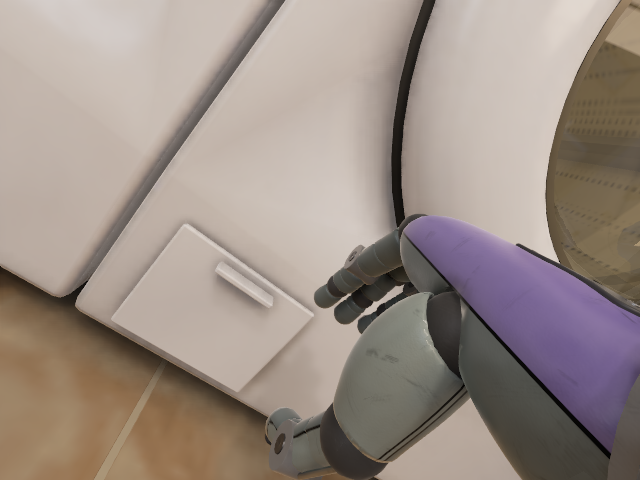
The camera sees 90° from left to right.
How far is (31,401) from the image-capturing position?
0.830 ft

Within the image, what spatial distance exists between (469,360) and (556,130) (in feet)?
0.817

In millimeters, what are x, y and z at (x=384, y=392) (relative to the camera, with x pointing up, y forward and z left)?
(-38, 79, -16)

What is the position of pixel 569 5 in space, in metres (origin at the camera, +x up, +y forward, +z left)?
(0.142, 0.192, -0.151)

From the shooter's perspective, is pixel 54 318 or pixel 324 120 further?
pixel 54 318

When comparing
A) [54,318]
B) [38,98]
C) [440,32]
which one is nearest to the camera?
[440,32]

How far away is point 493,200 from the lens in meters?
0.235

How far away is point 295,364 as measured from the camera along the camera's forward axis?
0.344 m

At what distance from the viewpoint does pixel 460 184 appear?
9.19 inches

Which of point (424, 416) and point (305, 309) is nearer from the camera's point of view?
point (424, 416)

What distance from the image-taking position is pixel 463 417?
1.253ft

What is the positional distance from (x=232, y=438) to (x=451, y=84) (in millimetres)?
397

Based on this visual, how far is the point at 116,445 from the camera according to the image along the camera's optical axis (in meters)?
0.271

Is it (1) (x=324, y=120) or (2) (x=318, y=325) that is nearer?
(1) (x=324, y=120)

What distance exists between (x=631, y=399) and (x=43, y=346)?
0.390 meters

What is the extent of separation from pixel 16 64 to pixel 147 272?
0.176 metres

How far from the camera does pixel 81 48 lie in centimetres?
22.5

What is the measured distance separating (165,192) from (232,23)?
5.43 inches

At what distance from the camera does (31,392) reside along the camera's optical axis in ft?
0.845

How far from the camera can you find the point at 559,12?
0.193m

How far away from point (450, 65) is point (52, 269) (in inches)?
14.66

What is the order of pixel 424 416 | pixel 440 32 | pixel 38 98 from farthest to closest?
pixel 38 98
pixel 440 32
pixel 424 416

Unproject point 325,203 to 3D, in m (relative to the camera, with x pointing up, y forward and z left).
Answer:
(0.032, 0.276, -0.005)
